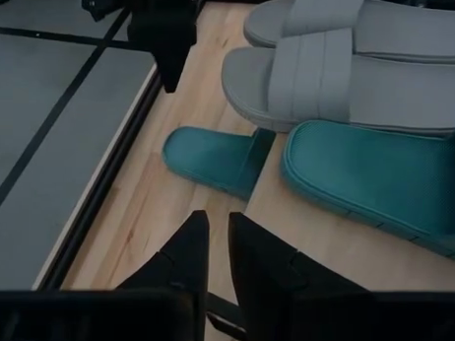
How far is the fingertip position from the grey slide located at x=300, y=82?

roughly 0.237 meters

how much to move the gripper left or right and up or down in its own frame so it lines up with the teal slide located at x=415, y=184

right by 0.176 meters, then down by 0.042 meters

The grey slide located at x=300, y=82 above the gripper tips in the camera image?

yes

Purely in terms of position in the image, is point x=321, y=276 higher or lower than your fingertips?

lower

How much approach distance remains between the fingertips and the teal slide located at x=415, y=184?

roughly 0.145 meters

